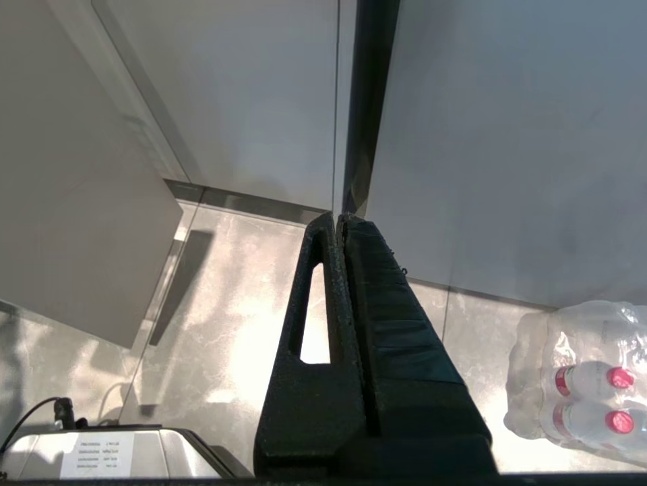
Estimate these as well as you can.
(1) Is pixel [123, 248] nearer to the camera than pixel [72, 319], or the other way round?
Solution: pixel [72, 319]
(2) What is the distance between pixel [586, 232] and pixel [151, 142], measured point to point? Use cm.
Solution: roughly 69.7 cm
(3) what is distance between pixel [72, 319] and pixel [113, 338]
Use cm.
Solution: roughly 12.4 cm
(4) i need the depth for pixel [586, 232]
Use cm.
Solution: roughly 54.8 cm
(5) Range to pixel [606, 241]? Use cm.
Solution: roughly 55.4 cm
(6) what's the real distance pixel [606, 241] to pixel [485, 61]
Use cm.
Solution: roughly 33.3 cm
